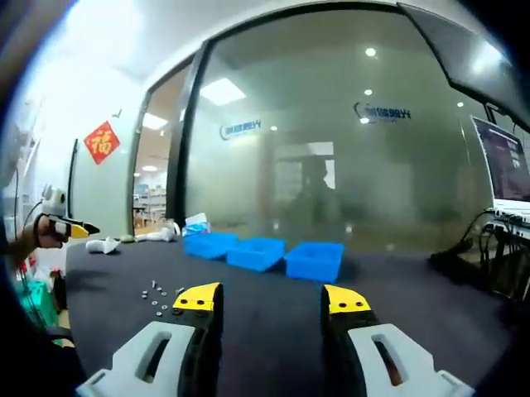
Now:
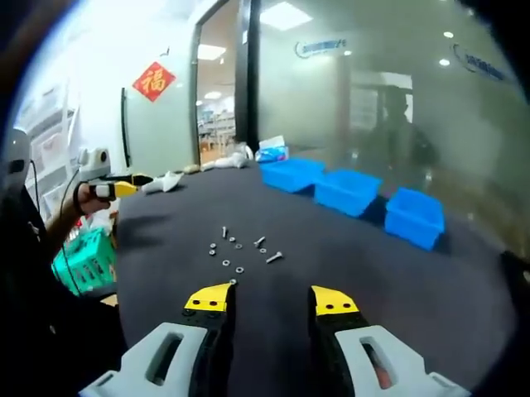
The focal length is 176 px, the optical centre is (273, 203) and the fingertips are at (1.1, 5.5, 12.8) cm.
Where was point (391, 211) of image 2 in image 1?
[290, 260]
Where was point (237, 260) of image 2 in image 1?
[162, 301]
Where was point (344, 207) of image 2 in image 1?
[252, 265]
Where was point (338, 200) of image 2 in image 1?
[246, 260]
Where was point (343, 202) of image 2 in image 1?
[251, 261]
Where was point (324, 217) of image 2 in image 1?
[235, 274]
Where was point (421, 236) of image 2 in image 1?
[323, 274]
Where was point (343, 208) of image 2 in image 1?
[251, 266]
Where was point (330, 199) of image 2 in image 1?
[240, 260]
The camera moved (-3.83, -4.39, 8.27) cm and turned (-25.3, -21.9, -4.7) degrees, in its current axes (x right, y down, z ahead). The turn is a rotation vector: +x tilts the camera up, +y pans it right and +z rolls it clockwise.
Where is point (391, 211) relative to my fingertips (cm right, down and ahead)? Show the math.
In image 1: (290, 260)
Lens distortion: too large to triangulate
Depth ≈ 25.8 cm
Right of the camera ≈ 20.6 cm
Down from the camera ≈ 1.3 cm
From the fingertips = (right, down, depth) − fingertips = (20.6, 1.3, 25.8) − (1.1, 5.5, 12.8) = (19.5, -4.2, 13.0) cm
Between the fingers? no
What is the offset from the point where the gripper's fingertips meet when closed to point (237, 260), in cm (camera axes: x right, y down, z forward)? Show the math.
In image 1: (162, 301)
Lens distortion: too large to triangulate
Depth ≈ 22.5 cm
Right of the camera ≈ -4.9 cm
Down from the camera ≈ 7.6 cm
From the fingertips = (right, down, depth) − fingertips = (-4.9, 7.6, 22.5) − (1.1, 5.5, 12.8) = (-6.0, 2.1, 9.7) cm
Between the fingers? no
